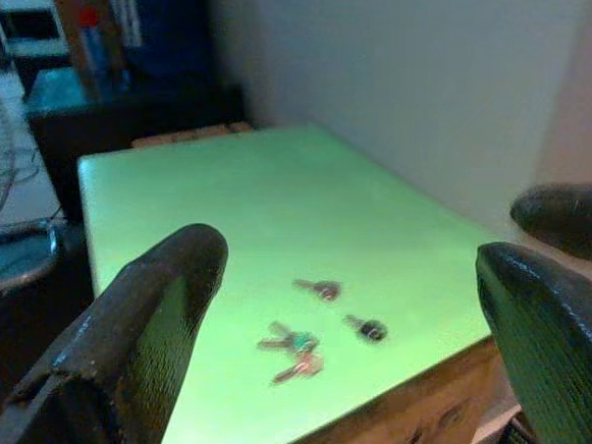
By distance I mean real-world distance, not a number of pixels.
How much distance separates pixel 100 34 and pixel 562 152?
1270 mm

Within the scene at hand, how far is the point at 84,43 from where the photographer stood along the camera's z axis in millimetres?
1238

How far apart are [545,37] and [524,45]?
0.02 m

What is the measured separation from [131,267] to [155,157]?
763 millimetres

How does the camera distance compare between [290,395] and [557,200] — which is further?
[290,395]

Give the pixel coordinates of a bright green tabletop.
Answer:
(236, 217)

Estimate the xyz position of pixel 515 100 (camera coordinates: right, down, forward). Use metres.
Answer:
(0.246, -0.136, 0.456)

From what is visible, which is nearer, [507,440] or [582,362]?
[582,362]

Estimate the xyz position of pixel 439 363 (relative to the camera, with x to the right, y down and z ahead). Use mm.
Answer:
(131, 129, 377)

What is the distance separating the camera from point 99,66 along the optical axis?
1.27 metres

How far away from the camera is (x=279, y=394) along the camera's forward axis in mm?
349

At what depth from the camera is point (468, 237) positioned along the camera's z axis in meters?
0.53

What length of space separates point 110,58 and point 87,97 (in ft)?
0.96

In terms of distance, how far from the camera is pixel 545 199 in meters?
0.18

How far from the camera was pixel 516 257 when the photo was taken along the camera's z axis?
0.284ft

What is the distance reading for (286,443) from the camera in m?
0.32

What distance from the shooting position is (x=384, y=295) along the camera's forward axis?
44.5 cm

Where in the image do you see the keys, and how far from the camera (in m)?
[297,345], 0.390 m

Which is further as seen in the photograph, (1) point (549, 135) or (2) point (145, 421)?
(1) point (549, 135)
